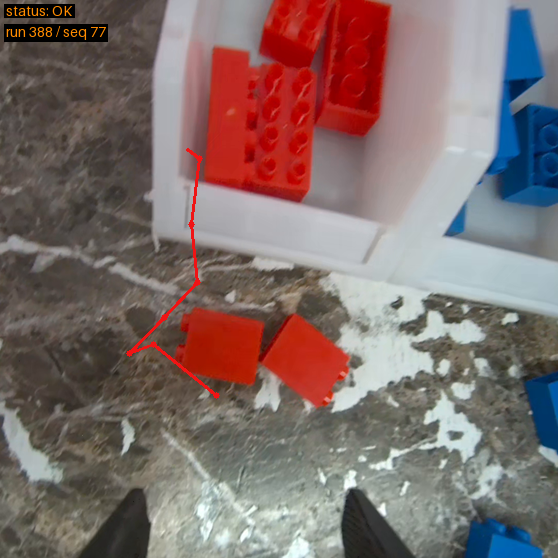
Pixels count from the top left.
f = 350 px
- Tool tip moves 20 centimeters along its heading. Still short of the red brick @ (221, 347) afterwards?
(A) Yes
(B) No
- B
